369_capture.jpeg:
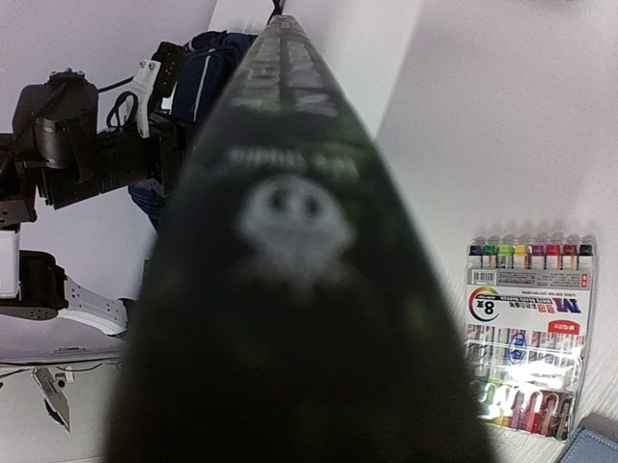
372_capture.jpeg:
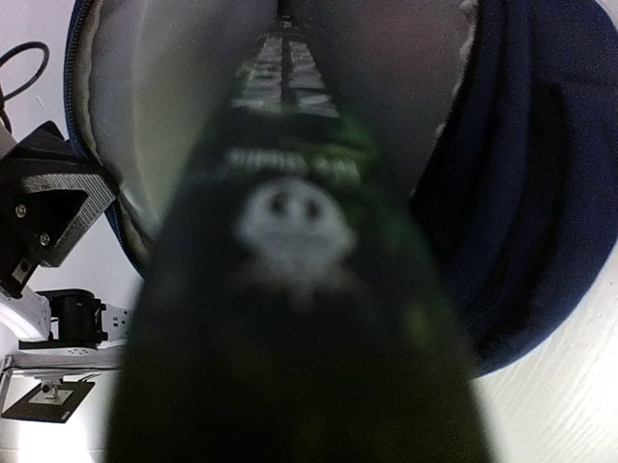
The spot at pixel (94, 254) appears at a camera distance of 25 in.
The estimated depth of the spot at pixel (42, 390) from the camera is 27 in.
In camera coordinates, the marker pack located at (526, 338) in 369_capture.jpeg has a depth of 7 in.
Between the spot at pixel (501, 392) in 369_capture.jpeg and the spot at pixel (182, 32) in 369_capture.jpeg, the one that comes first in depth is the spot at pixel (501, 392) in 369_capture.jpeg.
